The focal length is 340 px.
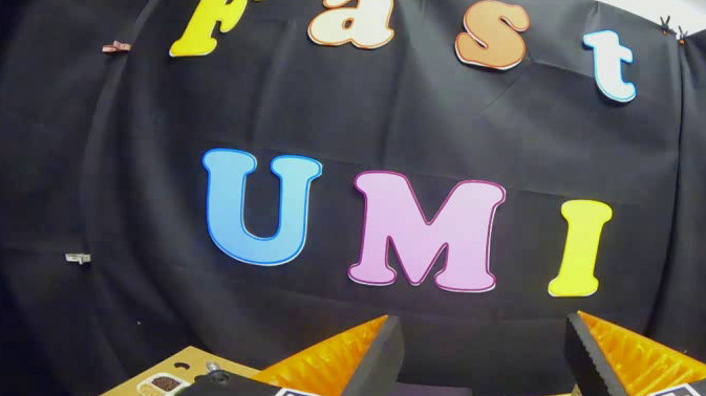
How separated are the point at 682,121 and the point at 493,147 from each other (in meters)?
0.702

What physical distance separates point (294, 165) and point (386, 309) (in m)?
0.437

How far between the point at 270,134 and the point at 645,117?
104.7 centimetres

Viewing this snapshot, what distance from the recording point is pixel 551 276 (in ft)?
2.372

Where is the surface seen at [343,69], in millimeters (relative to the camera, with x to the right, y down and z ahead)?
(-43, -353, 795)

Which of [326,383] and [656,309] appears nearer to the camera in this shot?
[326,383]

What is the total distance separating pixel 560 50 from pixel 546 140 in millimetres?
324

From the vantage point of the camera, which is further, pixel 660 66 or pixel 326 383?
pixel 660 66

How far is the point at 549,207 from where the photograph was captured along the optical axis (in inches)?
28.71

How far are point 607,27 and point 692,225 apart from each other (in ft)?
2.579

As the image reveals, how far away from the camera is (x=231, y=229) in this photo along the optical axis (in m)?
0.829

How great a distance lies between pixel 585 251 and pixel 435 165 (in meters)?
0.466

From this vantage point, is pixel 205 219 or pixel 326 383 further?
pixel 205 219

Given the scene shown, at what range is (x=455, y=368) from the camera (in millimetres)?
743

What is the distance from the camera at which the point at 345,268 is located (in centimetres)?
79.1

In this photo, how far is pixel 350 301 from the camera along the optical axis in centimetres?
79.0

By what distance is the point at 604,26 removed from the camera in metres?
0.724

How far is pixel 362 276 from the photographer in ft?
2.569

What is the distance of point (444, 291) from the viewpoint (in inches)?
29.72

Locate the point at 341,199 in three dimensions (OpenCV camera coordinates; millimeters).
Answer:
(-27, 4, 791)

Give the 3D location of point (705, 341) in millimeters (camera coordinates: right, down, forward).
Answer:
(908, 519, 492)
